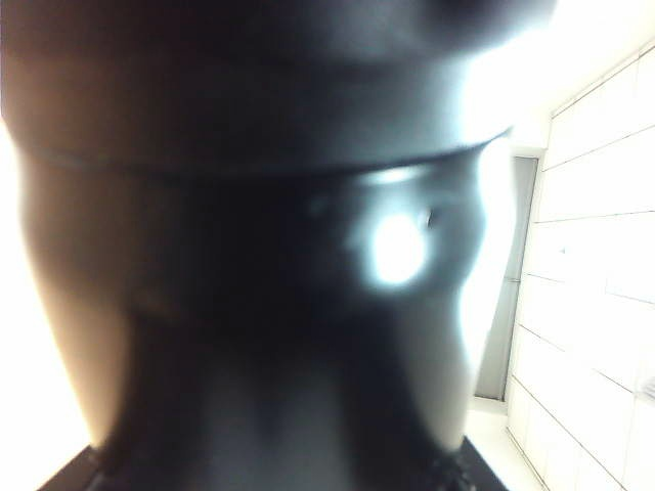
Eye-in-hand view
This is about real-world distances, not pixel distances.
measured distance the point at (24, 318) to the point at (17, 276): 4.0 cm
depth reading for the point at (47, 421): 43.8 cm
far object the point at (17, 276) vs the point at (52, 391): The point at (52, 391)
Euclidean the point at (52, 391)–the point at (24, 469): 6.8 cm
